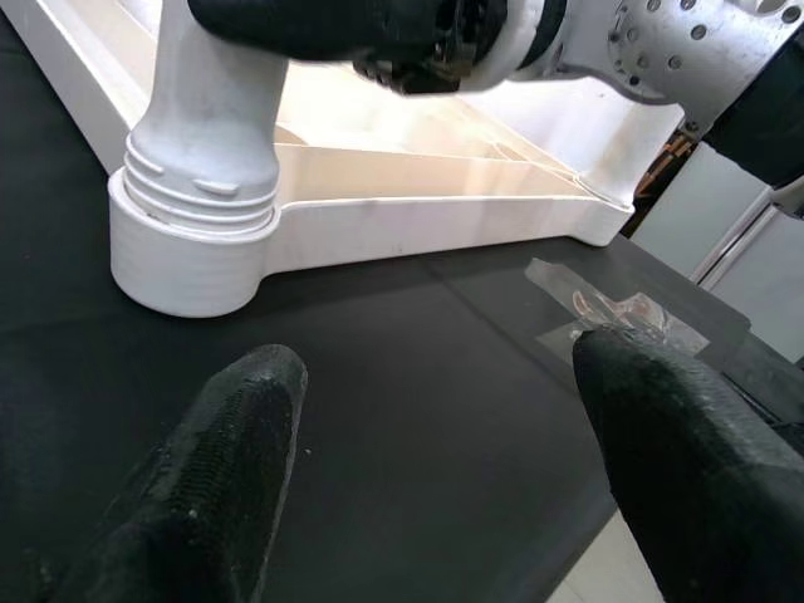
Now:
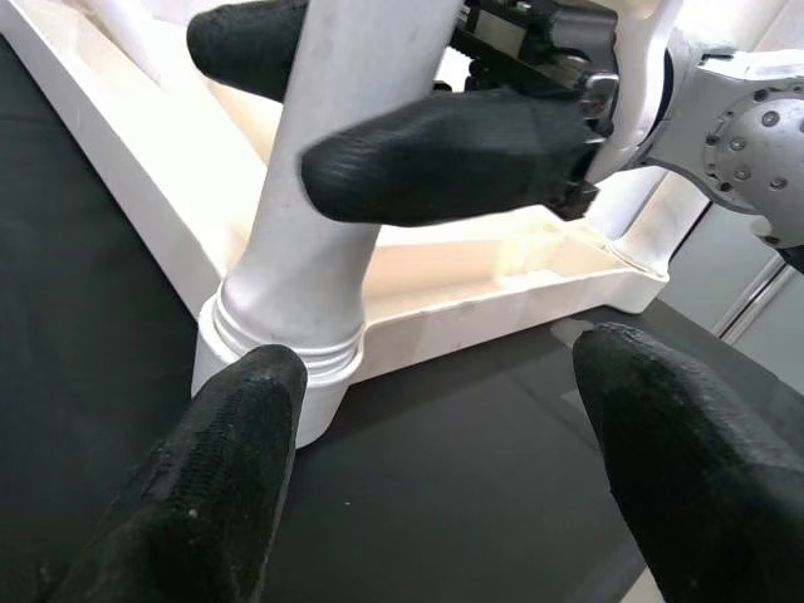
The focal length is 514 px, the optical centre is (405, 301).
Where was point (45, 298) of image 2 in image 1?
out of view
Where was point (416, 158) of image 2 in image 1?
moved
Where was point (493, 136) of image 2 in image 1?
out of view
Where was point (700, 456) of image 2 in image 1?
on the gripper
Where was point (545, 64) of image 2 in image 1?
out of view
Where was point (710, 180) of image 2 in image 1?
moved
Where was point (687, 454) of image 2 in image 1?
on the gripper
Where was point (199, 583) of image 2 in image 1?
on the gripper
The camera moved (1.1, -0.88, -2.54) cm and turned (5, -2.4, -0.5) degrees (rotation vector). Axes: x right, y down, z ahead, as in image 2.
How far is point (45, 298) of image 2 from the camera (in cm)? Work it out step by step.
Same point in image 1: out of view, so can't triangulate
Depth ≈ 23.5 cm
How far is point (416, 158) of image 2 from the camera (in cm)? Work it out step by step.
Same point in image 1: it moved, so can't triangulate
Depth ≈ 8.4 cm
